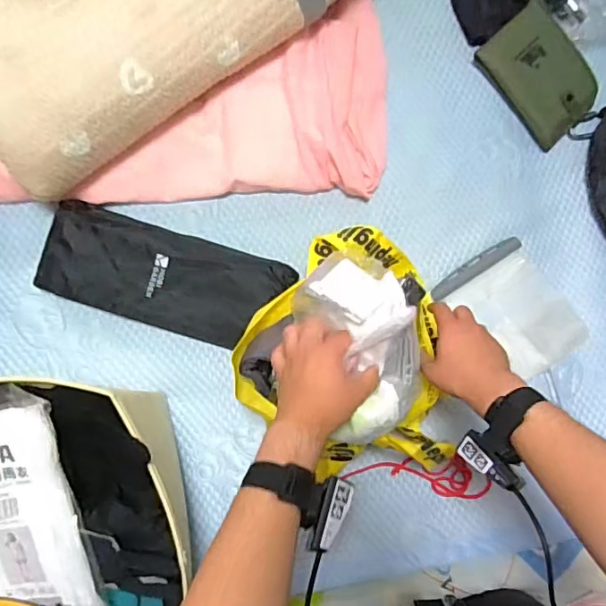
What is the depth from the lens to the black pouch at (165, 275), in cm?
73.4
